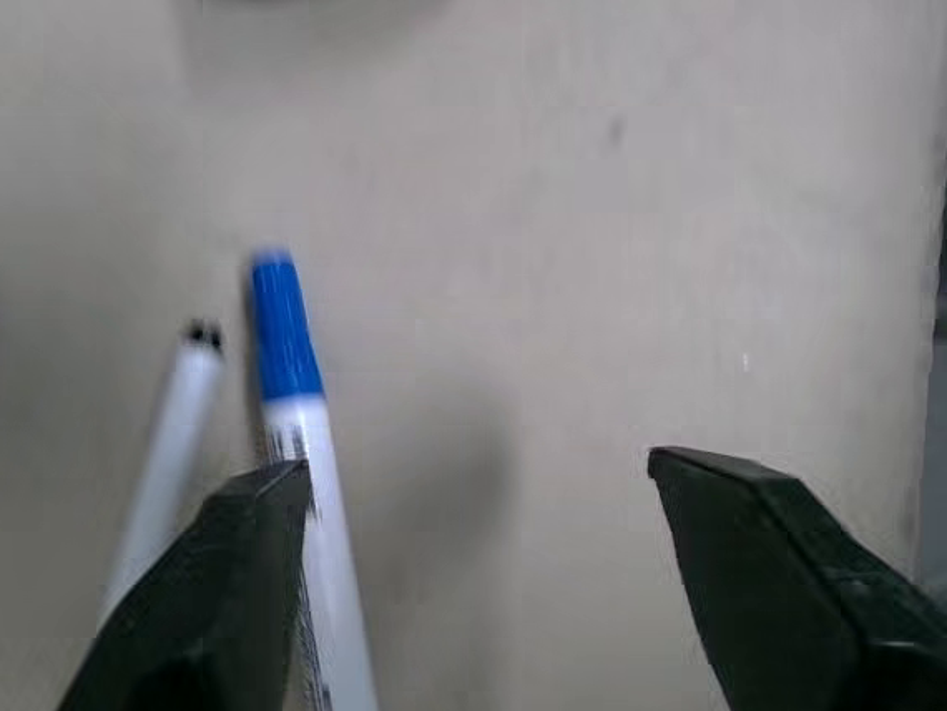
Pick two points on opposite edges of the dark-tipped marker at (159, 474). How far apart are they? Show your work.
Real size ≈ 1.0 cm
Endpoints: (142, 470), (188, 483)
Size in the image = √((188 - 142)² + (483 - 470)²) = 48 px
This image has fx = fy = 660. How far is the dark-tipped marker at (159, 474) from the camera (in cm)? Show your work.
Distance = focal length · real size / size in the image = 660 · 1.0 / 48 = 13.8 cm
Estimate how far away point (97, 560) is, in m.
0.141
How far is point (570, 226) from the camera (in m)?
0.150
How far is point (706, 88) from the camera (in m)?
0.150
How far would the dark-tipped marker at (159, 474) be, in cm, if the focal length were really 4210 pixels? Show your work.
Distance = focal length · real size / size in the image = 4210 · 1.0 / 48 = 87.7 cm
